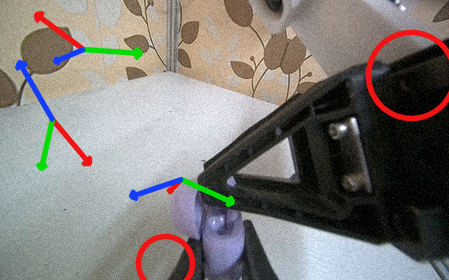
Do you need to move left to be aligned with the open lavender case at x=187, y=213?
Yes.
